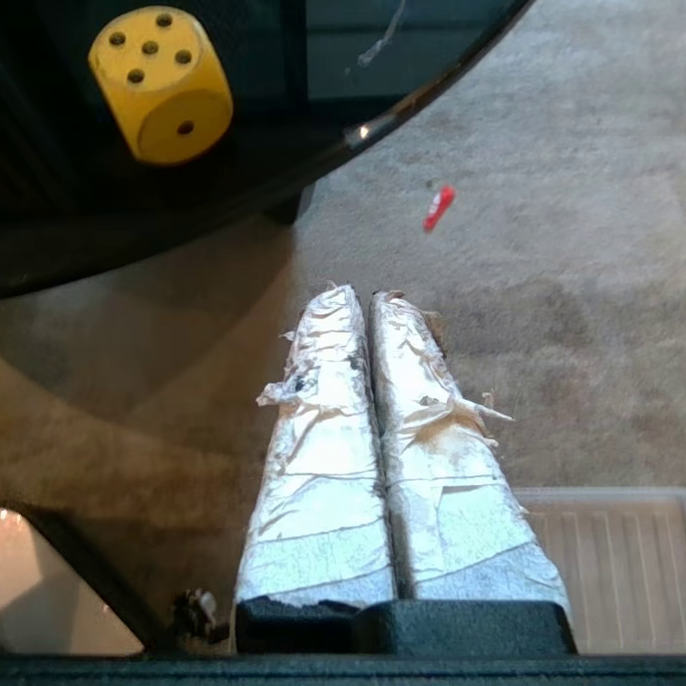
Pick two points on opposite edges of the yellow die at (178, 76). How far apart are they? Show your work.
Physical size ≈ 5.2 cm
Opposite edges: (110, 110), (218, 57)
Size in the image = √((218 − 110)² + (110 − 57)²) = 120 px
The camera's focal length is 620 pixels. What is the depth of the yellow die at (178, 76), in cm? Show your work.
Distance = focal length × physical size ÷ size in the image = 620 × 5.2 ÷ 120 = 26.9 cm
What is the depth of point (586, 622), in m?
0.63
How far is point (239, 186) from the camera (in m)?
0.30
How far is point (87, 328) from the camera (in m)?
0.74
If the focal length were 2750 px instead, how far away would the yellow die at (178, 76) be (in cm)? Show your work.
Distance = focal length × physical size ÷ size in the image = 2750 × 5.2 ÷ 120 = 119.2 cm
